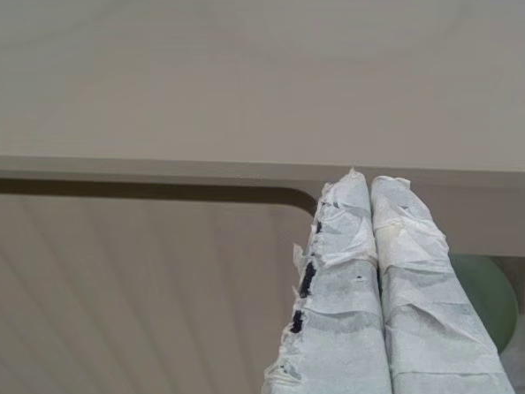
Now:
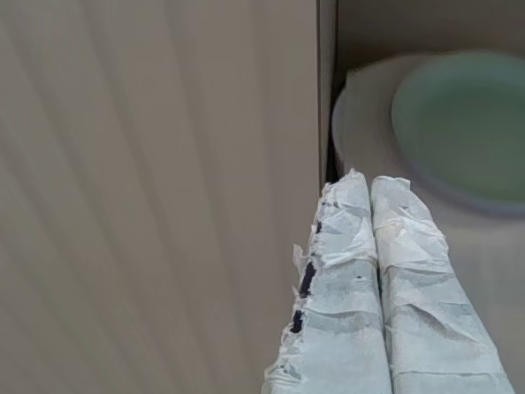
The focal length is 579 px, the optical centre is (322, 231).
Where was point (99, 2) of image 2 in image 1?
[196, 325]
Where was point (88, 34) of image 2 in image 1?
[187, 335]
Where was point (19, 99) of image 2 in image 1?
[139, 355]
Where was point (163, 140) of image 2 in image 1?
[224, 372]
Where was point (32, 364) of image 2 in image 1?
out of view
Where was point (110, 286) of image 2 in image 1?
out of view
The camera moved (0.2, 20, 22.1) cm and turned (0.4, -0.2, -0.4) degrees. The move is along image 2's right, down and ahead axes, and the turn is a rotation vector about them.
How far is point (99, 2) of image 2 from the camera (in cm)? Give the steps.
In image 1: (196, 325)
Lens distortion: small
Without the rotation = (196, 325) rotated by (-0.4, 0.2, 0.4) degrees = (197, 328)
Disparity in y = 328 - 2 = 326 px
Pixels from centre = 328 - 231 = 97 px
Depth = (focal length × move down - pixels from centre × move ahead) / disparity = (579 × 20 - 97 × 22.1) / 326 = (11580 - 2143.7) / 326 = 9436.3 / 326 = 28.9 cm
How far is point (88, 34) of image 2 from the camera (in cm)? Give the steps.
In image 1: (187, 335)
Lens distortion: small
Without the rotation = (187, 335) rotated by (-0.4, 0.2, 0.4) degrees = (188, 338)
Disparity in y = 338 - 34 = 304 px
Pixels from centre = 338 - 231 = 107 px
Depth = (focal length × move down - pixels from centre × move ahead) / disparity = (579 × 20 - 107 × 22.1) / 304 = (11580 - 2364.7) / 304 = 9215.3 / 304 = 30.3 cm
